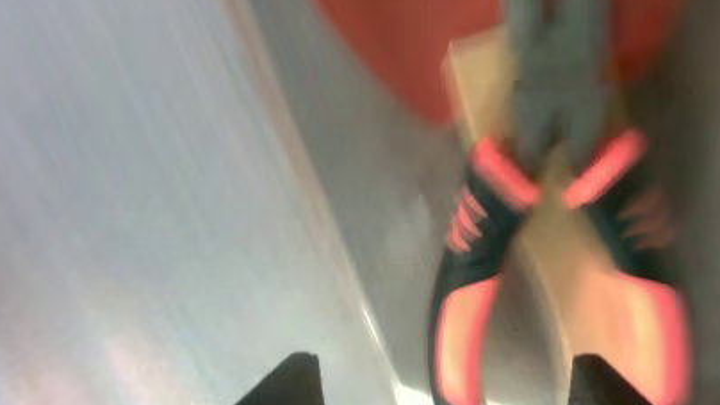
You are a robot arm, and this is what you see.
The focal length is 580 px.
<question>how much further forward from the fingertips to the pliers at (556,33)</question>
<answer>Approximately 4.6 cm</answer>
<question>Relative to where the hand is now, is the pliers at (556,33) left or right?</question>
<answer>Right</answer>
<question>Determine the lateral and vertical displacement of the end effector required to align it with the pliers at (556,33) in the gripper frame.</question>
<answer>Right by 2.3 cm and up by 4.8 cm</answer>
